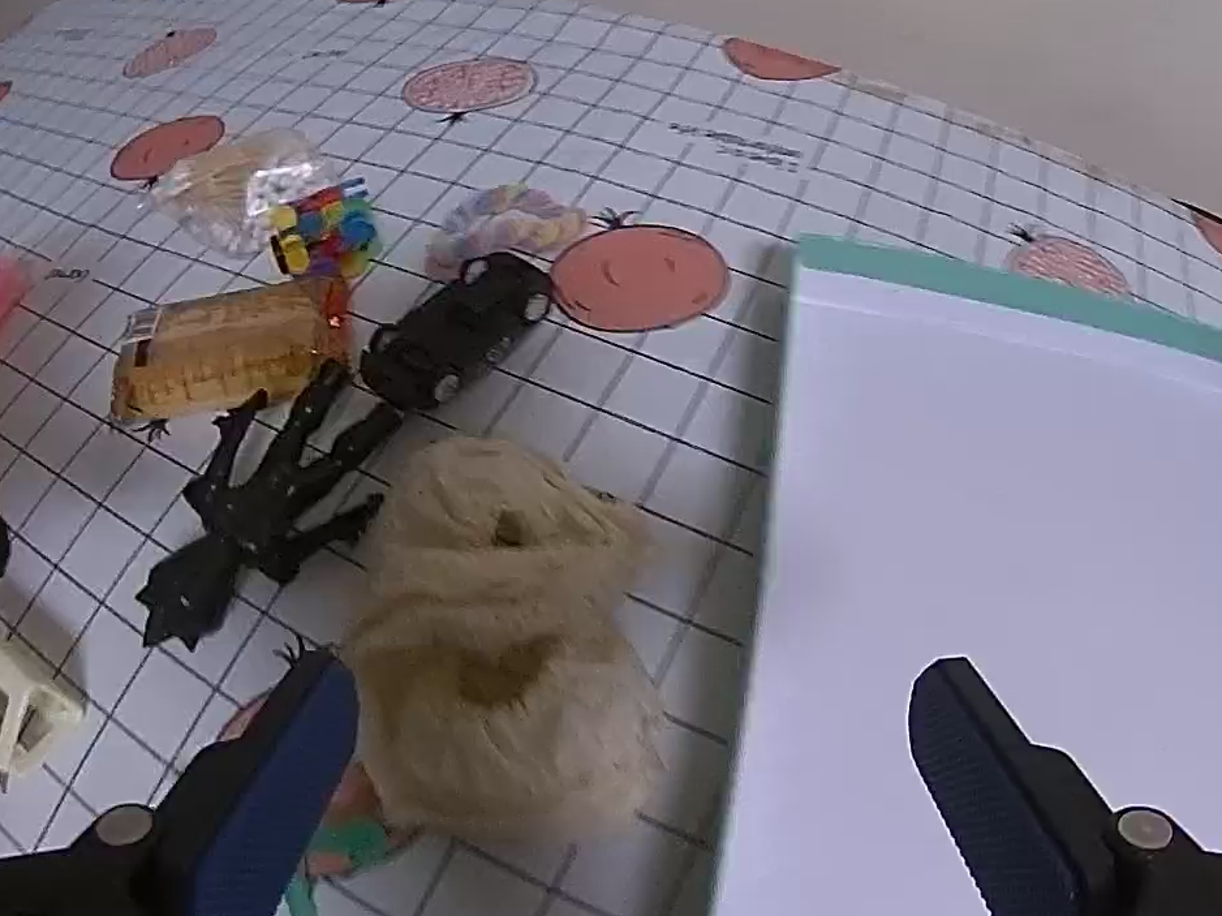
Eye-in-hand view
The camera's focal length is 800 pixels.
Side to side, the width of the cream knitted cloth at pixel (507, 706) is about 0.071 m.
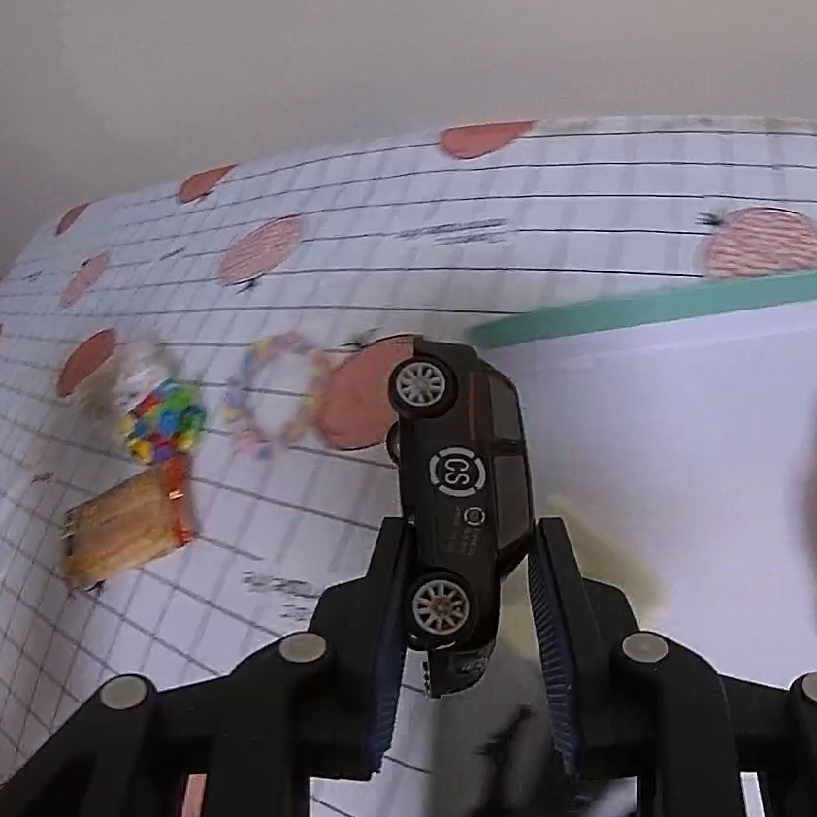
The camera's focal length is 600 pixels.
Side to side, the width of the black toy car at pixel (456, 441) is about 0.025 m.
